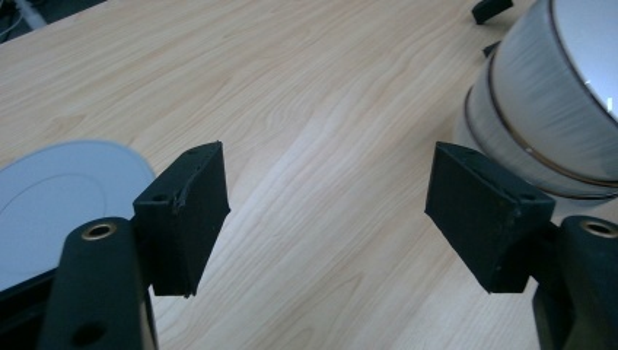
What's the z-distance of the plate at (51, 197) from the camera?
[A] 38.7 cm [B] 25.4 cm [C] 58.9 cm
B

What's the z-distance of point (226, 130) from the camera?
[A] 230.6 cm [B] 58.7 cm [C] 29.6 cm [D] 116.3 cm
C

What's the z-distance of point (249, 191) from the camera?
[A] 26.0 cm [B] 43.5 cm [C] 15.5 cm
A

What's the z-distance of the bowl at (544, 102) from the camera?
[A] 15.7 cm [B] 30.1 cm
A

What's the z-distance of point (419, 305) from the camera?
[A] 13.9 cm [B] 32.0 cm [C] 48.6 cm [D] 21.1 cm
D

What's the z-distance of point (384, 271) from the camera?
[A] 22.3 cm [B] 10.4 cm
A

